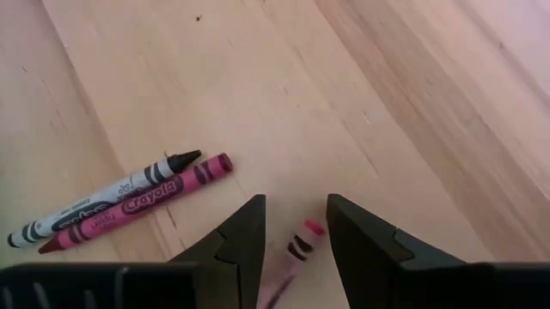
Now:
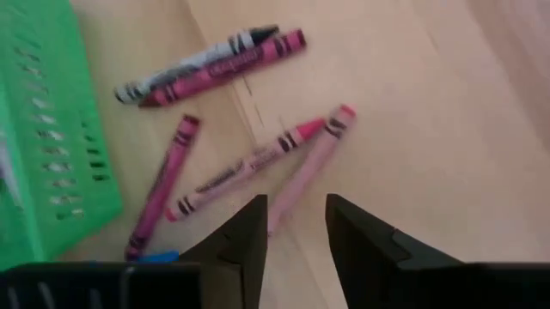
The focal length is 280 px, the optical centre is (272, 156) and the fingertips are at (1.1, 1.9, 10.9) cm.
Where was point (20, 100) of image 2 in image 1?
out of view
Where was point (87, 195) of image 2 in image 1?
out of view
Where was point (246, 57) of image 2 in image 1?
[164, 190]
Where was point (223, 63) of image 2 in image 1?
[138, 198]
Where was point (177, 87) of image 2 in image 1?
[85, 226]
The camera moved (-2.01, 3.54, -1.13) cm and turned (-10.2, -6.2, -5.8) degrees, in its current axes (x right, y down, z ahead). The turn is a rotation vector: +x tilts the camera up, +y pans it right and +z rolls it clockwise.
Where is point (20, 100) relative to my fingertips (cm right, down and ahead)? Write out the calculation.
In image 1: out of view, so can't triangulate
Depth ~ 10.8 cm
Right of the camera ~ -9.9 cm
Down from the camera ~ -2.2 cm
From the fingertips = (right, down, depth) - fingertips = (-9.9, -2.2, 10.8) - (1.1, 1.9, 10.9) = (-11.0, -4.1, -0.1) cm
Between the fingers? no
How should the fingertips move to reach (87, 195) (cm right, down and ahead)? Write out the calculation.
In image 1: out of view, so can't triangulate
Depth ~ 13.0 cm
Right of the camera = (x - centre x) * depth / focal length = (87 - 272) * 13.0 / 280 = -8.6 cm
Down from the camera = (y - centre y) * depth / focal length = (195 - 156) * 13.0 / 280 = 1.8 cm
From the fingertips = (right, down, depth) - fingertips = (-8.6, 1.8, 13.0) - (1.1, 1.9, 10.9) = (-9.7, -0.1, 2.1) cm
Between the fingers? no
